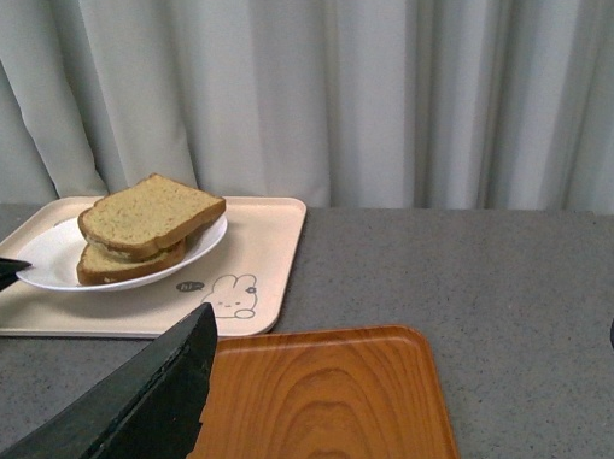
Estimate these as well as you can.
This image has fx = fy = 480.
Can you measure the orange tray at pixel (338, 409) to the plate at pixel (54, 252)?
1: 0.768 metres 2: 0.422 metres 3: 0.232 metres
2: 0.422 metres
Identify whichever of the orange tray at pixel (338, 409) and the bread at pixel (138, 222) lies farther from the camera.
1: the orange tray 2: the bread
2: the bread
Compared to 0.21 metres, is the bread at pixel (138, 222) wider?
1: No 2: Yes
1: No
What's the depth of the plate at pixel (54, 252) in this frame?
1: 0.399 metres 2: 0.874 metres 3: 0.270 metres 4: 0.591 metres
4: 0.591 metres
